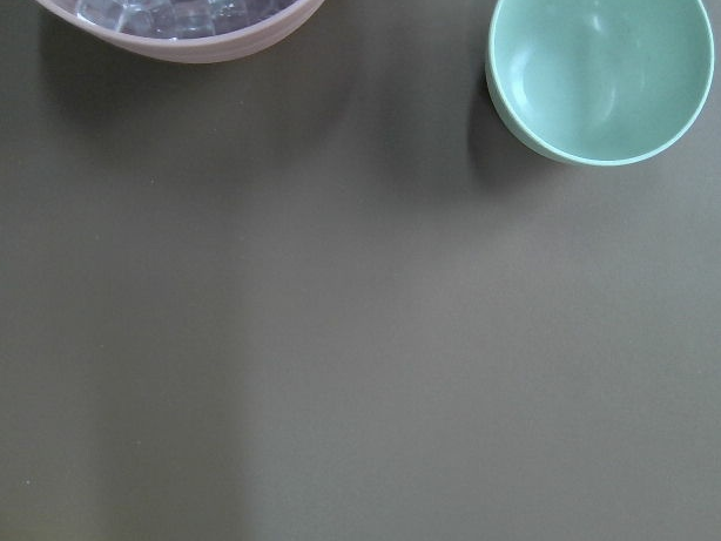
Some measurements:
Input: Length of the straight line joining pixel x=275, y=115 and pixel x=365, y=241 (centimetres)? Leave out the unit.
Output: 10.0
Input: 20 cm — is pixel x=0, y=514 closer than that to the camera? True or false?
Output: false
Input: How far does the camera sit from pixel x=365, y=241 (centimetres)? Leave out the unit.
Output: 35.3
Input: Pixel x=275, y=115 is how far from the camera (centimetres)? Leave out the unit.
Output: 34.9
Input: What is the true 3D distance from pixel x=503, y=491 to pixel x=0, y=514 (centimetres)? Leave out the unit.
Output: 31.7
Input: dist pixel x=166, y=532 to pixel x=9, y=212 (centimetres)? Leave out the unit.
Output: 22.2
